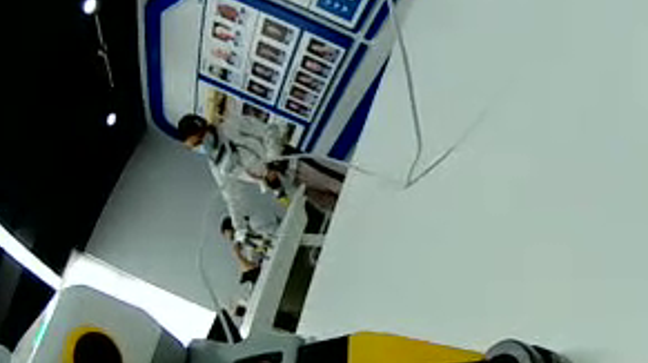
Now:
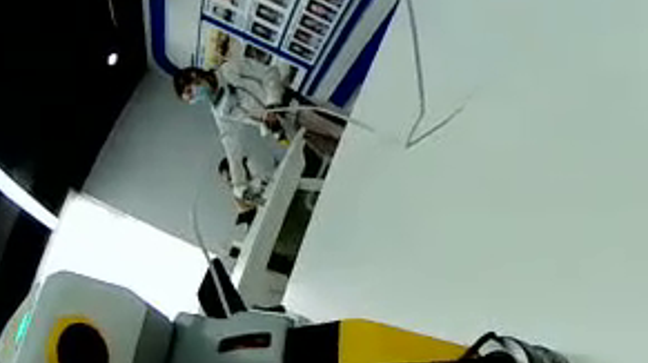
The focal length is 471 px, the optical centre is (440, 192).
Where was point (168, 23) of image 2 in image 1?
[164, 83]
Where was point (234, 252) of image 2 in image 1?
[241, 311]
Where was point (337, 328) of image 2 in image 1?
[346, 341]
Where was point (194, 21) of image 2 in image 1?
[191, 80]
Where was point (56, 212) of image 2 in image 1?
[60, 272]
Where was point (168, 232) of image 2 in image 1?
[174, 292]
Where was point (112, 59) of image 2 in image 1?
[110, 119]
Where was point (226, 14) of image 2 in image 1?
[222, 73]
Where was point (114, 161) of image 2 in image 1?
[116, 222]
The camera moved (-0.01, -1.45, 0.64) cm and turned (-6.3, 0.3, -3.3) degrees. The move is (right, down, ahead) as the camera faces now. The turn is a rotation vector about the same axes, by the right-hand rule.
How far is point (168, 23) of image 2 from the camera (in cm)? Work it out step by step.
Same point in image 1: (164, 83)
Lens distortion: too large to triangulate
Estimated depth ≈ 329.5 cm
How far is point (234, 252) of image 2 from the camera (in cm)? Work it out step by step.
Same point in image 1: (241, 311)
Lens distortion: too large to triangulate
Estimated depth ≈ 322.5 cm
